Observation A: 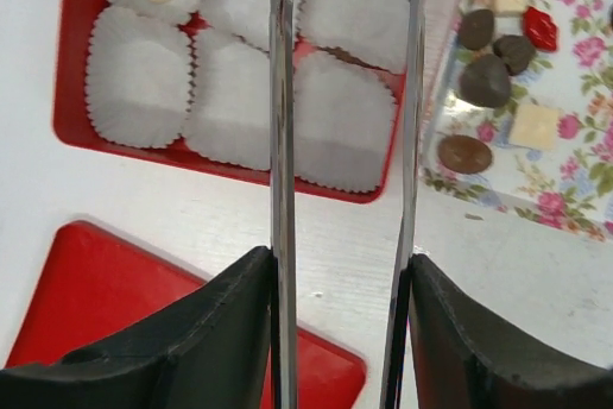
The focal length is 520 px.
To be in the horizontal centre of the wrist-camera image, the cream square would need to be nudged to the left.
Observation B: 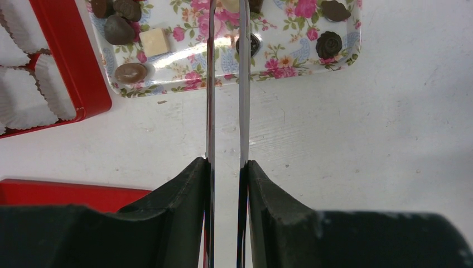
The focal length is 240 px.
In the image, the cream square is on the left.
